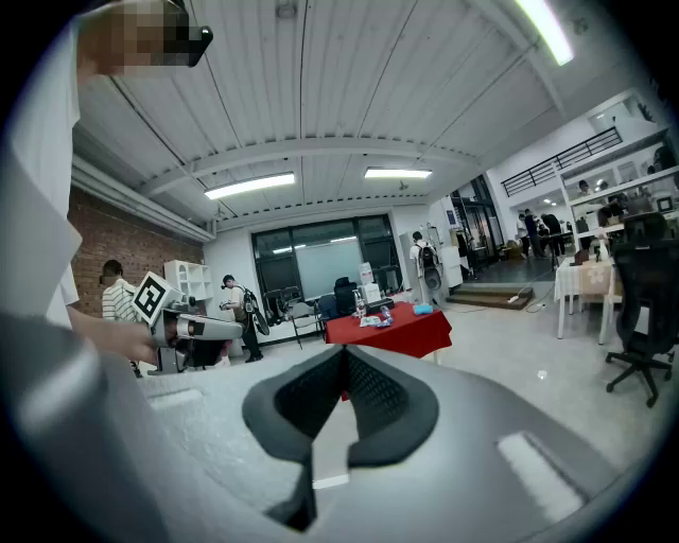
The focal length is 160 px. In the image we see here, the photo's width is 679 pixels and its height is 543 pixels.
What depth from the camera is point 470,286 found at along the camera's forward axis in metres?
3.189

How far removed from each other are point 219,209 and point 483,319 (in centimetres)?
457.0

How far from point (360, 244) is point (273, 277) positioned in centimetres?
226.8

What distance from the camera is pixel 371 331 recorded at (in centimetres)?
101.6

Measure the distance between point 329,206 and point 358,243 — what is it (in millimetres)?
1154

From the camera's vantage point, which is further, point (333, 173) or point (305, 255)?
point (305, 255)

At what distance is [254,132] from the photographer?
1.321m

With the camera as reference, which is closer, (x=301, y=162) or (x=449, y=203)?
(x=301, y=162)

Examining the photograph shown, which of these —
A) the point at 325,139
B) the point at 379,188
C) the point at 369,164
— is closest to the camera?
the point at 325,139

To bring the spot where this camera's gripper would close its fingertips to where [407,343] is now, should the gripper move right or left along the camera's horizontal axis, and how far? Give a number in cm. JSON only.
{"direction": "right", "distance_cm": 43.5}

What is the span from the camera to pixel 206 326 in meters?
0.197

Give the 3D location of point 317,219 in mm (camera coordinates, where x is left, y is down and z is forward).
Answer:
(602, -1188, 3707)

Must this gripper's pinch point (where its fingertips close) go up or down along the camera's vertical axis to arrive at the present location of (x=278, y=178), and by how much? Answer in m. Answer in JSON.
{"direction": "up", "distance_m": 1.192}

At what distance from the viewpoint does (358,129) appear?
1642mm

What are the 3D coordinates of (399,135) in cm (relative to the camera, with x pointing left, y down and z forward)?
(-78.9, -187.2, 179.7)

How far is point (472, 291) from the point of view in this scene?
304.4cm

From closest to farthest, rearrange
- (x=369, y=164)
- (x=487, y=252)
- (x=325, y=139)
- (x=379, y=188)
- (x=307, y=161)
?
(x=325, y=139)
(x=307, y=161)
(x=369, y=164)
(x=379, y=188)
(x=487, y=252)

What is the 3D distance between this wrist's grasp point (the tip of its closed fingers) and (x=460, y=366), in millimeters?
1951

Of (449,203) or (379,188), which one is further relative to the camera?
(449,203)

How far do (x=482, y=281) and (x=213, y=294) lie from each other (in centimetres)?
610.3

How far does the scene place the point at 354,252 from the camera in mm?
3975

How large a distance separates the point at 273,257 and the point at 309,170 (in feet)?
7.060

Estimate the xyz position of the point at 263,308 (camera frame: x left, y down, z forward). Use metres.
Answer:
(1.808, 0.899, 3.386)

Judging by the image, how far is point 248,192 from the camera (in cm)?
243.0

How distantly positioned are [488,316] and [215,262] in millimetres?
5403

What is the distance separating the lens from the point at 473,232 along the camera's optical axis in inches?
165.44

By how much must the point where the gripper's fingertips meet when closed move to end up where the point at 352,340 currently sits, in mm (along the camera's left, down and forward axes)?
(-66, 387, 820)
